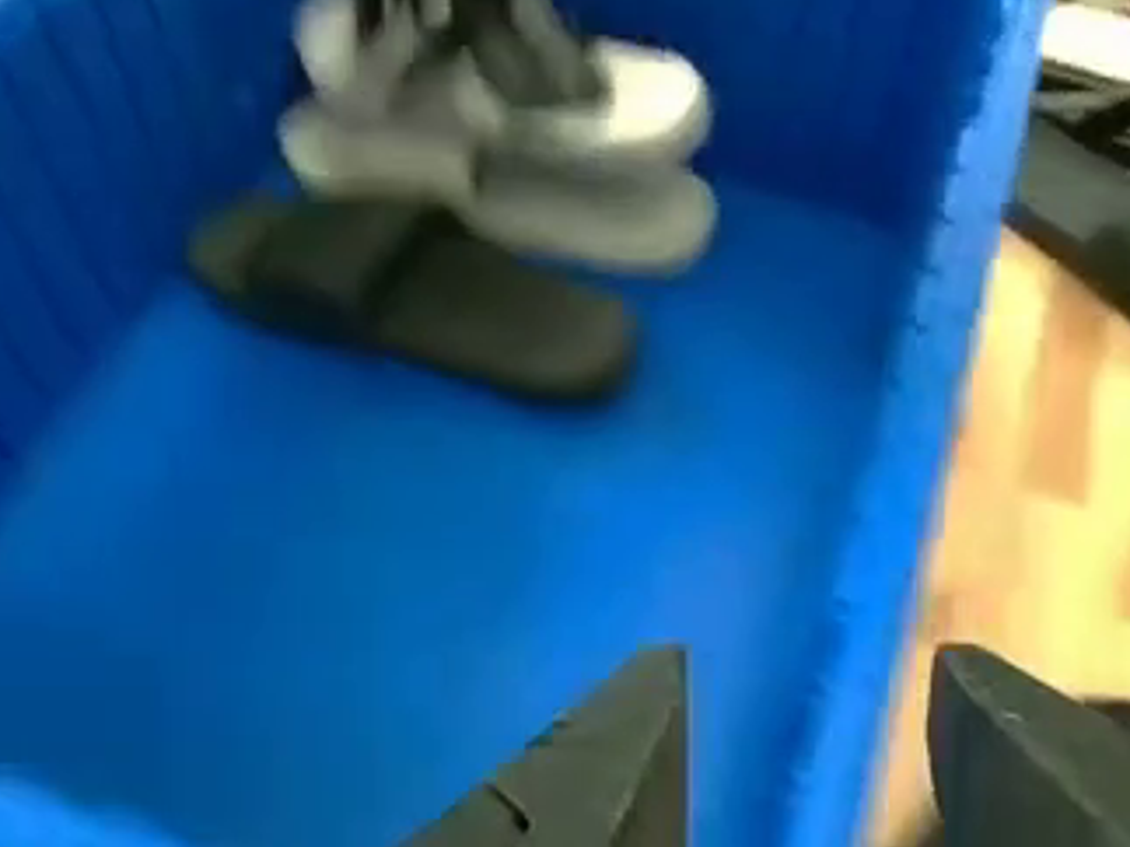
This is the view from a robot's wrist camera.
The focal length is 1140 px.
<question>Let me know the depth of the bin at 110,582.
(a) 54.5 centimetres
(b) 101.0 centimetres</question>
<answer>a</answer>
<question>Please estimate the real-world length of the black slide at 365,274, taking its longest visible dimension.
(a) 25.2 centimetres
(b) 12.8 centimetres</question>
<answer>a</answer>
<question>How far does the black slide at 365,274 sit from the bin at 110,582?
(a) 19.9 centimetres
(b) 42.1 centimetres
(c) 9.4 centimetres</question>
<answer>a</answer>
